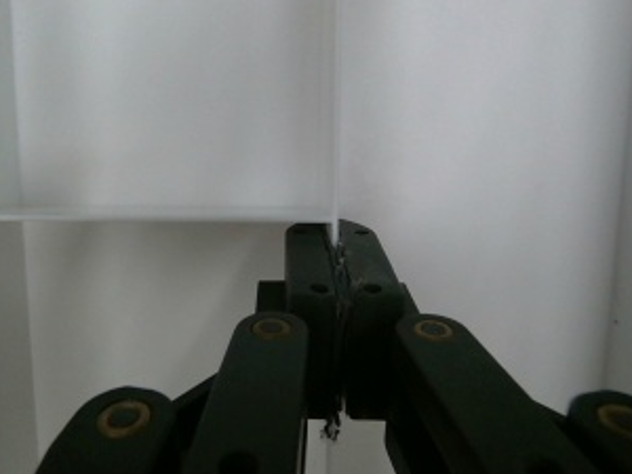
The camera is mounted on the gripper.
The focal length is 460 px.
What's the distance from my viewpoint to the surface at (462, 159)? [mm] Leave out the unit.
174

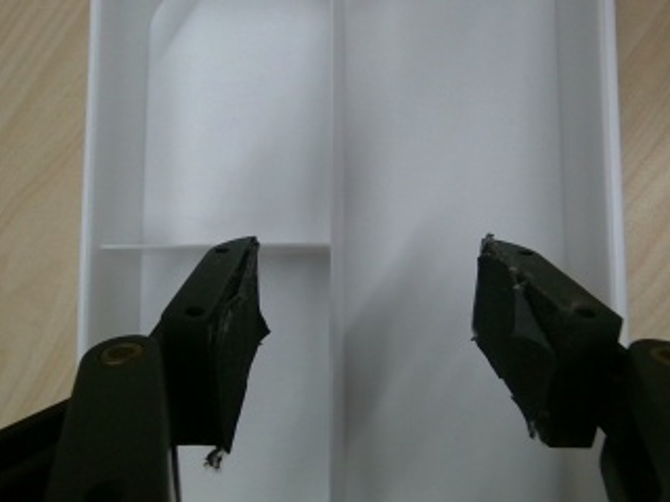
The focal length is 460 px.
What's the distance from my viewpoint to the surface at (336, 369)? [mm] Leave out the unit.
163

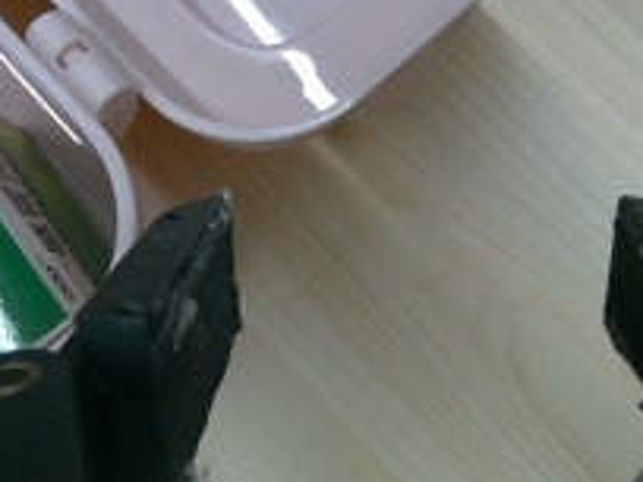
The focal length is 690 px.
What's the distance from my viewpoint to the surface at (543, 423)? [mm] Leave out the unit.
234

